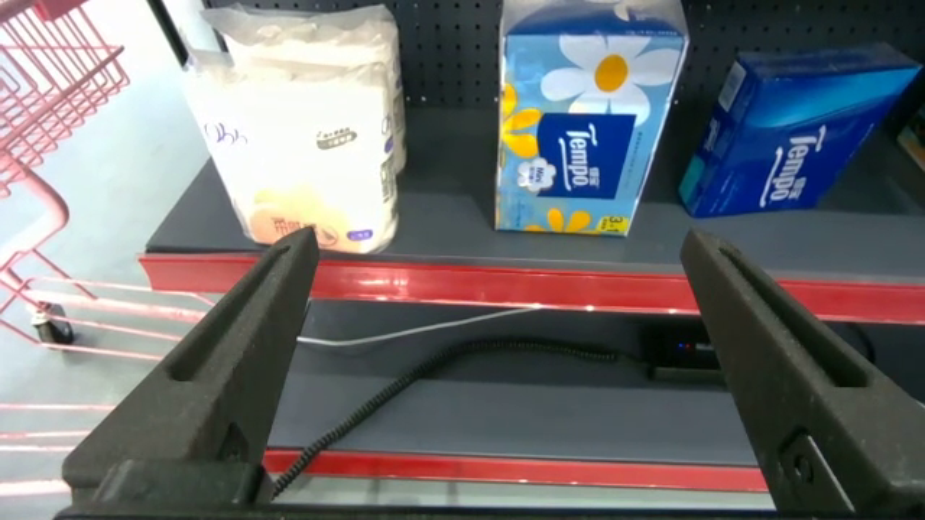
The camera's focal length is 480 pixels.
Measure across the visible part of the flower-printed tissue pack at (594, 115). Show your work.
Actual size ≈ 13.2 cm
Opposite edges: (500, 113), (665, 118)
Size in the image = √((665 - 500)² + (118 - 113)²) = 165 px
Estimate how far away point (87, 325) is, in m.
0.954
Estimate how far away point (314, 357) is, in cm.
85.3
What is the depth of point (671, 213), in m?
0.504
